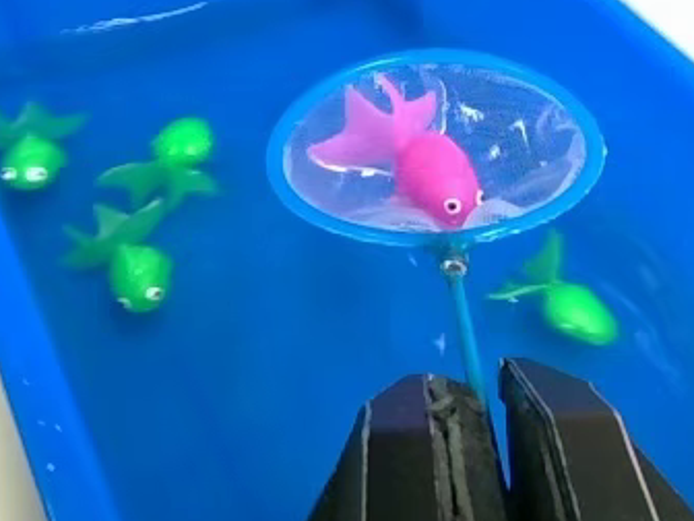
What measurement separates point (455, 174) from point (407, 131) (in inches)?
0.80

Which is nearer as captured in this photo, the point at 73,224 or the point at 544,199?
the point at 544,199

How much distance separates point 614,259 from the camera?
26.9 centimetres

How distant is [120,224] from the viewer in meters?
0.272

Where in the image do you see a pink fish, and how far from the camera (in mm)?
(418, 164), 189 mm

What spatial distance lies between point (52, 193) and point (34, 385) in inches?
5.33

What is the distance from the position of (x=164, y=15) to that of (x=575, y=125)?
17.9 cm

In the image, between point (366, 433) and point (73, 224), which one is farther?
point (73, 224)

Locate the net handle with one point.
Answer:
(461, 327)

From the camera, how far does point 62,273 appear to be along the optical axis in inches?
10.21

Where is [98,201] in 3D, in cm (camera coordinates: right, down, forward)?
(-8.2, -1.9, 28.0)

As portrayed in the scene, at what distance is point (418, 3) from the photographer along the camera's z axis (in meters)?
0.337

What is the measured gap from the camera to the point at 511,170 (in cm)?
18.9

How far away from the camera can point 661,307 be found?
257 millimetres

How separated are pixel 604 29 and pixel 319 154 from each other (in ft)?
0.385

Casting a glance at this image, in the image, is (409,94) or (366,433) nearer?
(366,433)

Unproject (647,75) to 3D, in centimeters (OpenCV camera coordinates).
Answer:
(9.2, -5.7, 24.6)

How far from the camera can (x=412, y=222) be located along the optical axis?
17.9 centimetres

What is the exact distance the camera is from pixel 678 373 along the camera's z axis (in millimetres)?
244
